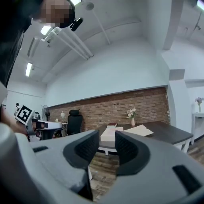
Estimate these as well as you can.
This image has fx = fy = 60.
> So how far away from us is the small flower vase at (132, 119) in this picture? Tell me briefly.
Somewhere near 3.3 feet.
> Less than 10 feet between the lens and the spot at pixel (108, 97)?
Yes.
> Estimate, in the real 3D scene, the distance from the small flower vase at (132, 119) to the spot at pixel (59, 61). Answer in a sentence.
It's about 10.6 feet.
